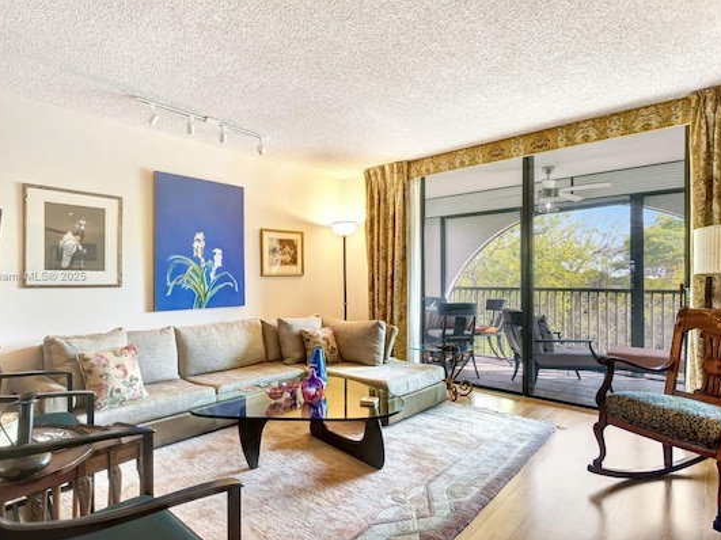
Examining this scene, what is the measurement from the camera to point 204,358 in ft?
11.6

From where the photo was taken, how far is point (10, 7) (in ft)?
6.51

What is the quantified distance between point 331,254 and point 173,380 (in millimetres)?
2577

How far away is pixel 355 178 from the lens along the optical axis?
540cm

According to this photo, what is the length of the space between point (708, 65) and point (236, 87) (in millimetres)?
3028

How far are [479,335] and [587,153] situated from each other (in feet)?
6.66

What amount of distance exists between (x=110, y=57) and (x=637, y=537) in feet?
12.2

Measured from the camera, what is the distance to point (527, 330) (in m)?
4.15

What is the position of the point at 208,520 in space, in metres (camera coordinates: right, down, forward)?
(-0.74, 1.22, 2.00)

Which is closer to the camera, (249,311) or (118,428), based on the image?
(118,428)

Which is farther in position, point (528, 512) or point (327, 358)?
point (327, 358)

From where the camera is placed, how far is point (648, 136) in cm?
351

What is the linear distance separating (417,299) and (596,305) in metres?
1.79

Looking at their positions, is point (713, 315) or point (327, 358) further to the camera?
point (327, 358)

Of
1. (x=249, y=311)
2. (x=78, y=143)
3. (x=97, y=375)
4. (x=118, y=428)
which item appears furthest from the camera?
(x=249, y=311)

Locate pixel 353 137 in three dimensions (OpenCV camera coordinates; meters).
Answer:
(-0.07, -1.24, 3.95)

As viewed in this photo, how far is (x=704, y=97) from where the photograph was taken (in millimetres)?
3079

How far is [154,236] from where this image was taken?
365cm

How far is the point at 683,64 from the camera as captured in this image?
2692 millimetres

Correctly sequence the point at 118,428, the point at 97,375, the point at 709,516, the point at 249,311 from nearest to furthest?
the point at 118,428
the point at 709,516
the point at 97,375
the point at 249,311

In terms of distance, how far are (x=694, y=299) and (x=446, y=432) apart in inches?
80.2

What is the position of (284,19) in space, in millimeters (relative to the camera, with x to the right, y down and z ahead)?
(-391, -1278, 2152)

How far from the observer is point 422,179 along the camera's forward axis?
16.1 ft
